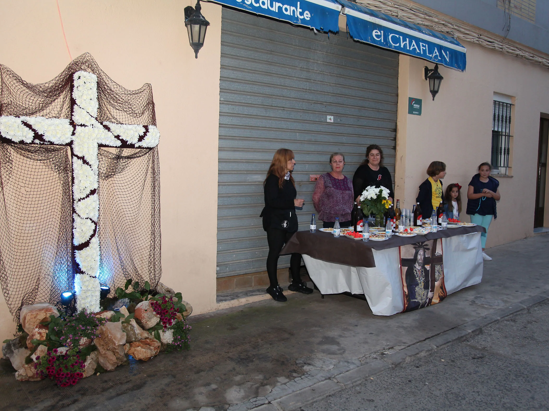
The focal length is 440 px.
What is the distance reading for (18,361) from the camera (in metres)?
3.55

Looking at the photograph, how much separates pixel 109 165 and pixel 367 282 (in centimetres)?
299

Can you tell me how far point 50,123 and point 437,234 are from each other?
174 inches

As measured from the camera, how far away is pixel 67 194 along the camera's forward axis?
4.09m

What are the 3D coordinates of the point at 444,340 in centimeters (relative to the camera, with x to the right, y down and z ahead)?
(171, 136, 443)

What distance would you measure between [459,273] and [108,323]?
4549mm

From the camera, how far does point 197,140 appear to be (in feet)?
16.4

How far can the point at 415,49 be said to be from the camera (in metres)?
6.48

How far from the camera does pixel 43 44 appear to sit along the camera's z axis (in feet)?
13.0

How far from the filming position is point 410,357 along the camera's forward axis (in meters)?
4.06

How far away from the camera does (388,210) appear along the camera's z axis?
5.87 metres

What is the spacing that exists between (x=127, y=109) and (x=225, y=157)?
1.40 m

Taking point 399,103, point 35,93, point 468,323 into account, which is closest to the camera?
point 35,93

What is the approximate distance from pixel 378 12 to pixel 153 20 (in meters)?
3.43

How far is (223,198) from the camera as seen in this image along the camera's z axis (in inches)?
216

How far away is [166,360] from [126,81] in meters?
2.75

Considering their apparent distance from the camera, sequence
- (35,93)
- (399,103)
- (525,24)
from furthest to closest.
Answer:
(525,24) > (399,103) > (35,93)

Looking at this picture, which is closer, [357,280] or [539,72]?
[357,280]

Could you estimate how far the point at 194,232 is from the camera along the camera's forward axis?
506 centimetres

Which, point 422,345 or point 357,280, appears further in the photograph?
point 357,280

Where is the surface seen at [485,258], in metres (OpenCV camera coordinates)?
(3.84, 0.97, 8.06)

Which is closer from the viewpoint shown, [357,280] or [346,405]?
[346,405]

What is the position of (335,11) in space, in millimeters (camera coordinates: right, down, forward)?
(742, -2356, 5331)
